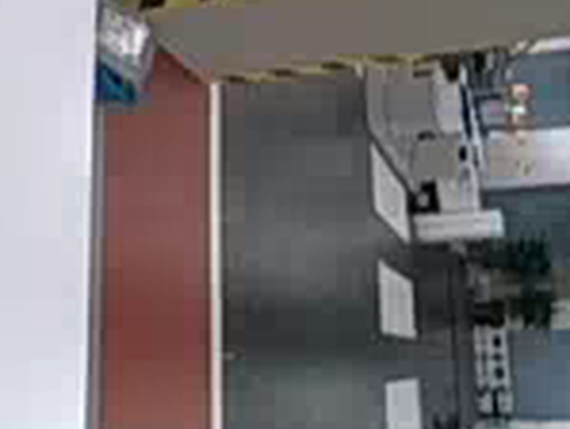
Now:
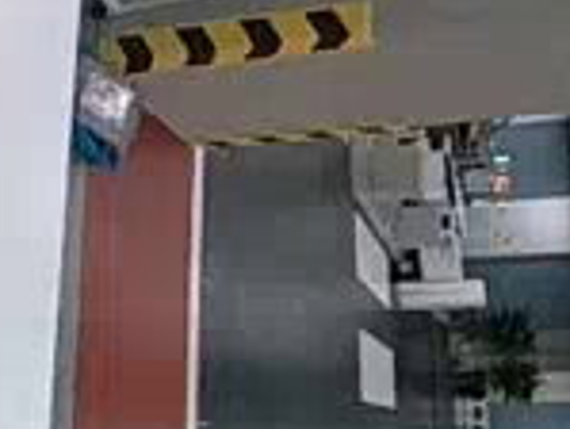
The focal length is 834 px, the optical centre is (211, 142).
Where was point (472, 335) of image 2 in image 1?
[490, 266]
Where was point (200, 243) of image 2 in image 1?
[219, 179]
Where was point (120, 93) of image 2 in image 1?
[135, 30]
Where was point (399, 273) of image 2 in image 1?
[417, 206]
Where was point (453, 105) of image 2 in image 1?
[473, 31]
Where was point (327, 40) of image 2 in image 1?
out of view
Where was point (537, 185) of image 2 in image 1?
[555, 115]
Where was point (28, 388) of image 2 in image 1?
[66, 301]
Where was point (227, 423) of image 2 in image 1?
[251, 354]
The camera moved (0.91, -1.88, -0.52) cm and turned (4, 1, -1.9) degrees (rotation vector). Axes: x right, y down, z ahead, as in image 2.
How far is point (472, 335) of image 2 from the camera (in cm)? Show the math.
Same point in image 1: (490, 266)
Lens distortion: small
Without the rotation = (490, 266) rotated by (-4, -1, 1.9) degrees = (472, 334)
Shift in y = 334 − 335 = -1 px, too small to triangulate
Depth ≈ 1329.9 cm
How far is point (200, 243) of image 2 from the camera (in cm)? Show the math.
Same point in image 1: (219, 179)
Lens distortion: small
Without the rotation = (219, 179) rotated by (-4, -1, 1.9) degrees = (202, 238)
Shift in y = 238 − 243 = -5 px, too small to triangulate
Depth ≈ 321.9 cm
